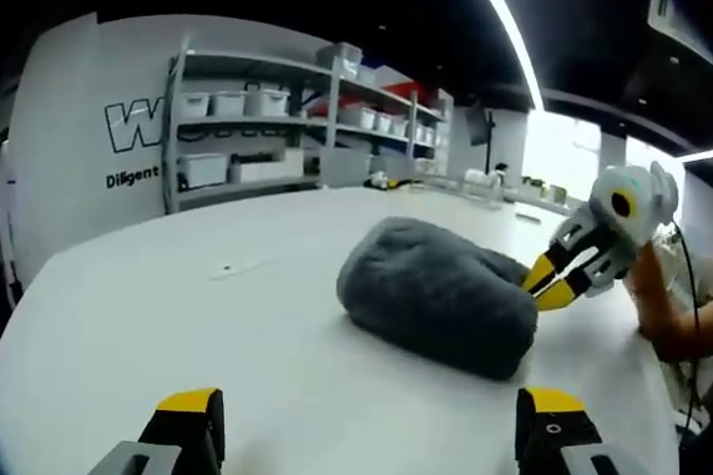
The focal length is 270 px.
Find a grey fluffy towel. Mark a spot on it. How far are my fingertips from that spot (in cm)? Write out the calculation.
Where the fingertips would meet: pixel (363, 380), depth: about 12.4 cm
Grey fluffy towel: pixel (439, 296), depth: about 19.7 cm
Ahead = object depth - fingertip depth = 19.7 - 12.4 = 7.3 cm
Right of the fingertips: about 5.7 cm
Down from the fingertips: about -3.7 cm
Total distance = sqrt(ahead^2 + right^2 + down^2) = sqrt(7.3^2 + 5.7^2 + (-3.7)^2) = 10.0 cm
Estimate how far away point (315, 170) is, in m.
2.647
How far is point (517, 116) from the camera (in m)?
4.235
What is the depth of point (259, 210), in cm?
72.0
